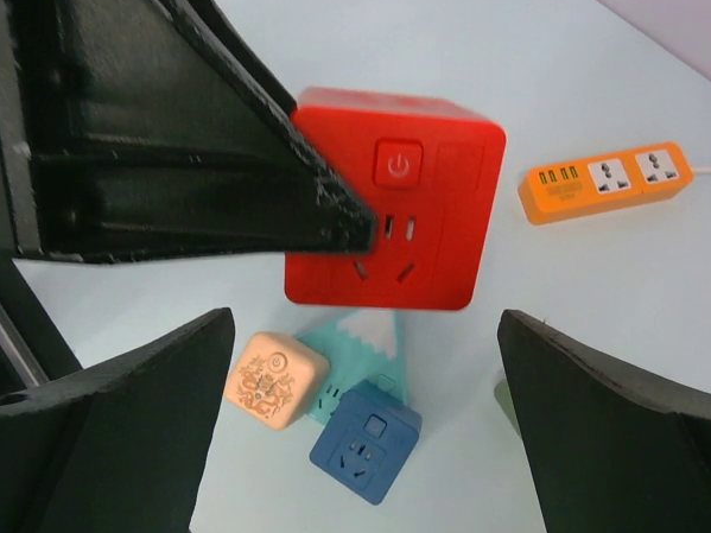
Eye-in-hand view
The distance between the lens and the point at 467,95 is 50 centimeters.
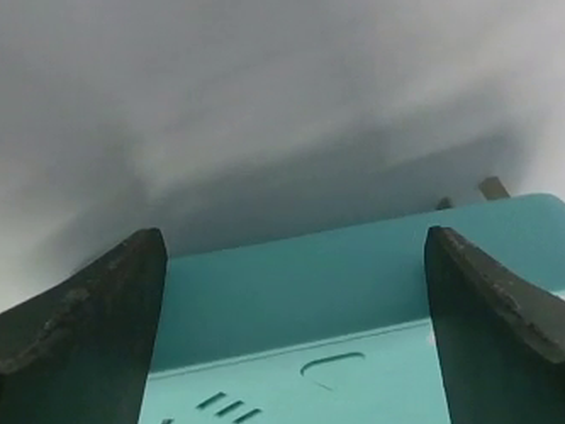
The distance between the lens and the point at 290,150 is 16 centimeters.
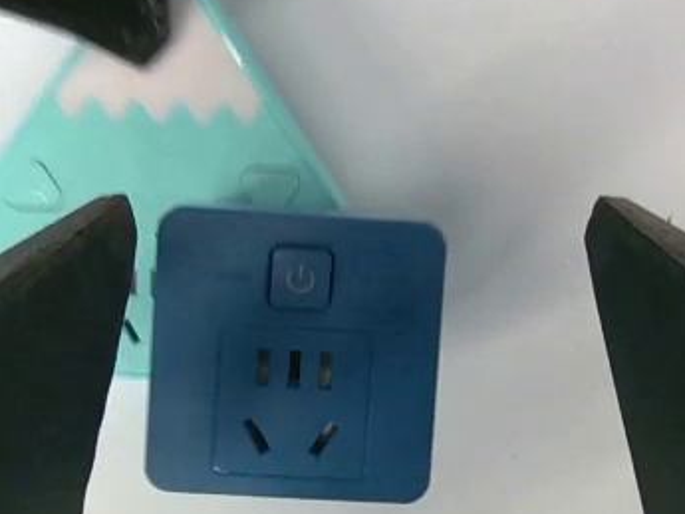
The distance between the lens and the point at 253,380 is 18 centimeters.
